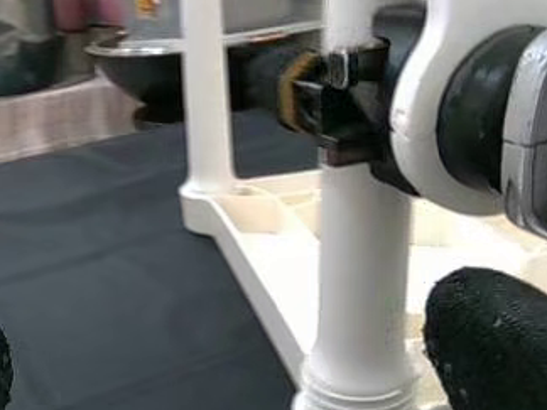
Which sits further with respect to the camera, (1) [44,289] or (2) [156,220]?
(2) [156,220]

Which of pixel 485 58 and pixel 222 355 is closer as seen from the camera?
pixel 485 58

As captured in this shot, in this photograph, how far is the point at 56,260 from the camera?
0.542 meters

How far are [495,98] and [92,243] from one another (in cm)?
44.8

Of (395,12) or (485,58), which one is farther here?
(395,12)

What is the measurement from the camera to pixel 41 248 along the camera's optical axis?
0.564m

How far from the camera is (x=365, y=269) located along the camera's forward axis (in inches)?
10.47

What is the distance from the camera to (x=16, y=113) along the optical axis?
1257 mm

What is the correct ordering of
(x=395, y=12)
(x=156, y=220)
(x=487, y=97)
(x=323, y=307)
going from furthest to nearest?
(x=156, y=220), (x=323, y=307), (x=395, y=12), (x=487, y=97)

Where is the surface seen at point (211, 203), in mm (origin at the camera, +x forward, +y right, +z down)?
(555, -50, -1)

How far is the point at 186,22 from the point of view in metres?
0.535

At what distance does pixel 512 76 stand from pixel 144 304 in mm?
343

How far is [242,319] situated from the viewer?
1.477 feet

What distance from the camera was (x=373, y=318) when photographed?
27.4 cm

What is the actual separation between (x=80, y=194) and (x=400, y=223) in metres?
0.492

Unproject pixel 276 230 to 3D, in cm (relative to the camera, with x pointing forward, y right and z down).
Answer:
(54.4, 0.1, 2.0)

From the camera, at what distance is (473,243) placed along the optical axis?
51.5 cm

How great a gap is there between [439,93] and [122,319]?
1.031 feet

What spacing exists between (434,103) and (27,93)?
47.54 inches

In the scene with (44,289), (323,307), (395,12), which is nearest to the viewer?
(395,12)

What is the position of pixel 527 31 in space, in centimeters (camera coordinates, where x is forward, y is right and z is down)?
(18.7, 6.3, -4.3)

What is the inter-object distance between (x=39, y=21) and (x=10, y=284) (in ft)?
2.992

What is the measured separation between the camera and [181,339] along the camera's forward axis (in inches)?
16.82
